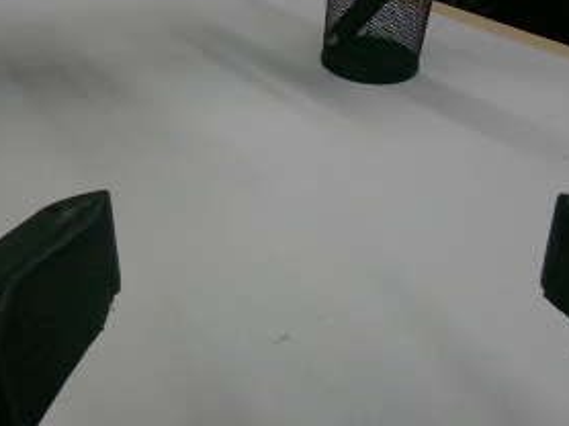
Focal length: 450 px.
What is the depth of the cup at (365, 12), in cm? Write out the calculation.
True size ~ 7.5 cm
Edges: (326, 9), (426, 18)
Apparent size = sqrt((426 - 326)**2 + (18 - 9)**2) = 100 px
Depth = focal length * true size / apparent size = 450 * 7.5 / 100 = 33.8 cm
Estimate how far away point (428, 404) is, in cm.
15.9
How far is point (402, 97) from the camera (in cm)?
33.5
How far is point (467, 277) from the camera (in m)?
0.204
